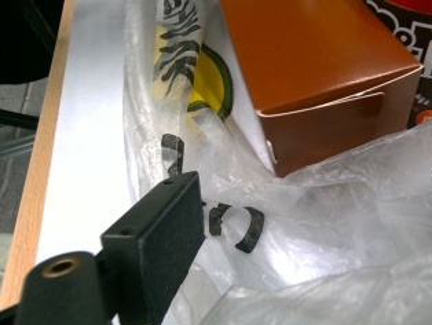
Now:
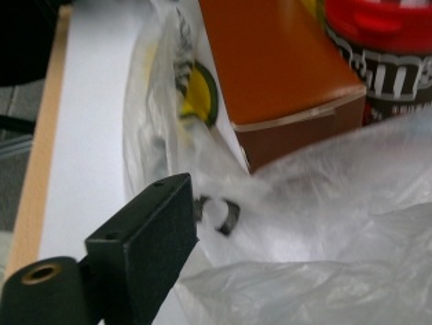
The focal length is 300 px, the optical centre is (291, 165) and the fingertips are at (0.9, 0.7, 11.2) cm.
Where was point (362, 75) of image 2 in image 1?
[409, 51]
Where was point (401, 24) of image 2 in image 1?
out of view
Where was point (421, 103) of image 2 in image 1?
out of view
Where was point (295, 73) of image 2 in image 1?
[329, 48]
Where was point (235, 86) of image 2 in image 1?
[257, 64]
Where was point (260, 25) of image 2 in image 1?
out of view
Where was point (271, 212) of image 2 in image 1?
[302, 222]
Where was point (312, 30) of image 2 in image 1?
[348, 1]
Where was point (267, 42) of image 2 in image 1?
[292, 13]
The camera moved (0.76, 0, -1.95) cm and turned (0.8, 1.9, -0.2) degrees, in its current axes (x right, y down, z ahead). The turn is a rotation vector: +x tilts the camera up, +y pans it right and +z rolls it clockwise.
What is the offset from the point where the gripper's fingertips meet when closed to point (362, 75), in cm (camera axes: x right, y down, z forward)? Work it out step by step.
Match in image 1: (409, 51)
Lens distortion: small
Corrected for the turn = (409, 51) rotated by (-0.8, -1.9, 0.2) degrees = (397, 58)
Shift in x = 397 - 362 = 35 px
Pixels from centre = 397 - 291 = 106 px
Depth = (focal length · move right - pixels from centre · move ahead) / shift = (300 · 0.76 - 106 · (-1.95)) / 35 = (228 - (-206.7)) / 35 = 434.7 / 35 = 12.4 cm
Right of the camera = (x - centre x) · depth / focal length = (362 - 291) · 12.4 / 300 = 2.9 cm
Down from the camera = (y - centre y) · depth / focal length = (75 - 165) · 12.4 / 300 = -3.7 cm
Offset = (right, down, depth) - fingertips = (2.9, -3.7, 12.4) - (0.9, 0.7, 11.2) = (2.0, -4.4, 1.2) cm
Would the fingertips close on that exact spot? no
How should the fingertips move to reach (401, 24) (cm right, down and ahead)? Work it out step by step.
Match in image 1: out of view, so can't triangulate
Depth ≈ 10.0 cm
Right of the camera = (x - centre x) · depth / focal length = (401 - 291) · 10.0 / 300 = 3.7 cm
Down from the camera = (y - centre y) · depth / focal length = (24 - 165) · 10.0 / 300 = -4.7 cm
Offset = (right, down, depth) - fingertips = (3.7, -4.7, 10.0) - (0.9, 0.7, 11.2) = (2.8, -5.4, -1.2) cm
Would the fingertips close on that exact spot? no
